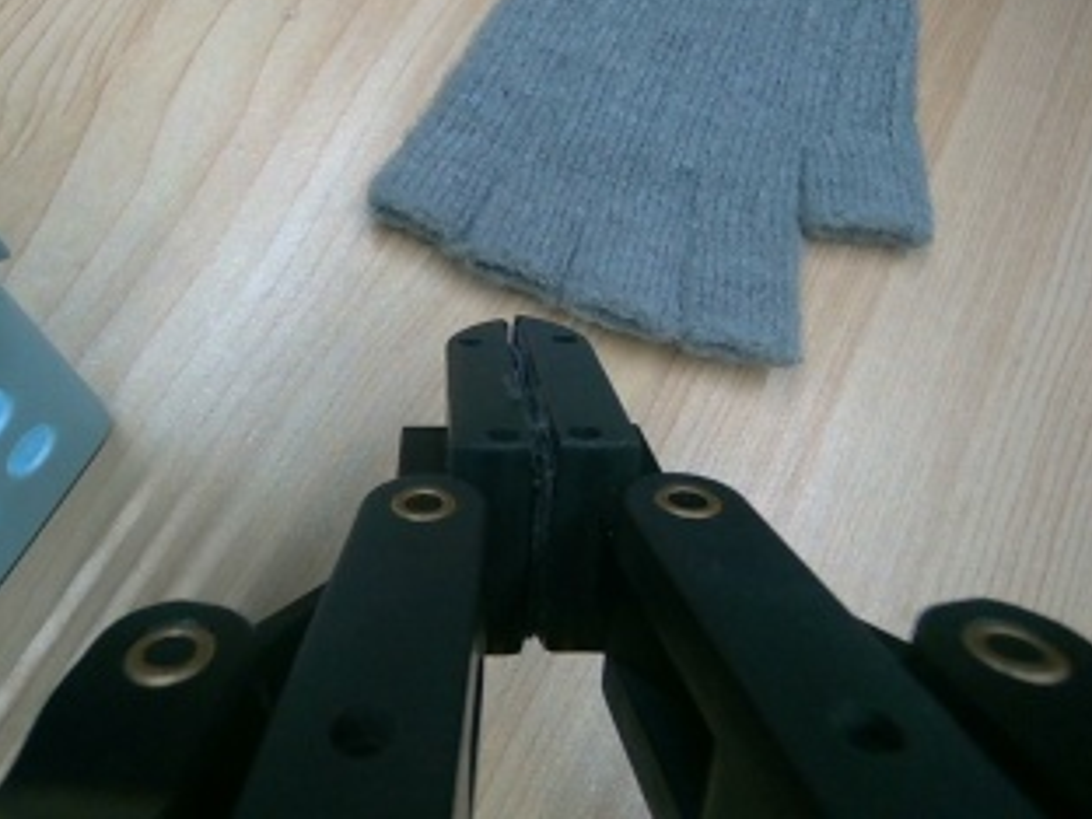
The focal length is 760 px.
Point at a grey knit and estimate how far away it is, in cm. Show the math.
Location: (666, 124)
Edges: (383, 171), (922, 171)
Span in the image = 922 - 383 = 539 px
Actual span ≈ 12.3 cm
Depth = focal length · actual span / span in the image = 760 · 12.3 / 539 = 17.3 cm
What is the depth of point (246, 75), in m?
0.176
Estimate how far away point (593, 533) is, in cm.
8.5
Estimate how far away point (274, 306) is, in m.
0.154
